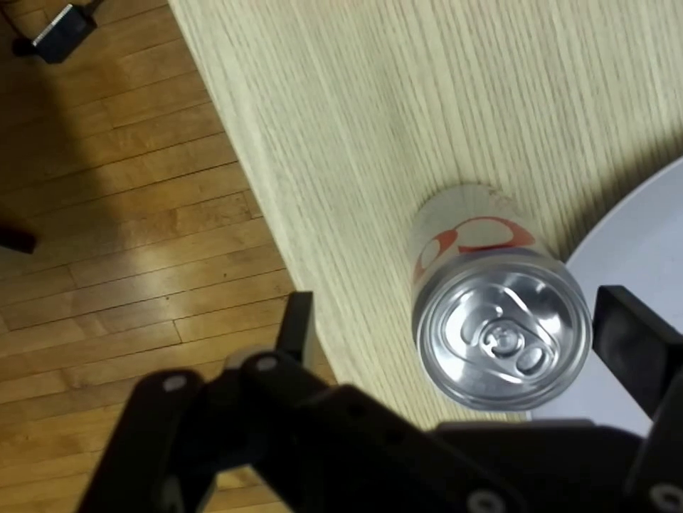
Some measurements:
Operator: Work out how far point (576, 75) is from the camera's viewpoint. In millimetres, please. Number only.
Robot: 221
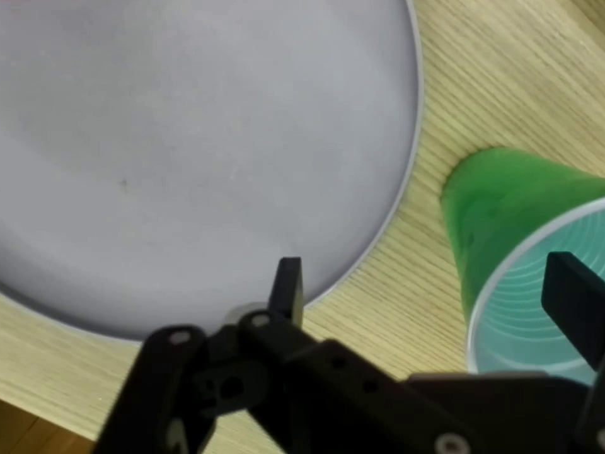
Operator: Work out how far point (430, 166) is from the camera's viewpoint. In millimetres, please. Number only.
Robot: 231
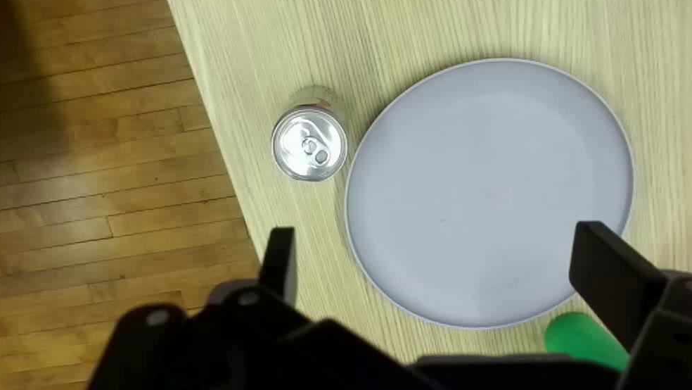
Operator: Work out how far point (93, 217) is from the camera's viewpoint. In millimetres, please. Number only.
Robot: 1321
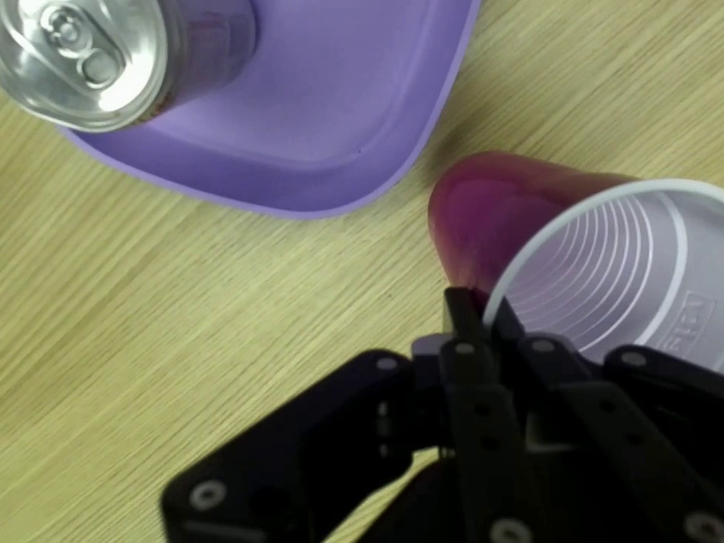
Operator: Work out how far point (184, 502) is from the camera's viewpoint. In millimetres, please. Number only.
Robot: 84
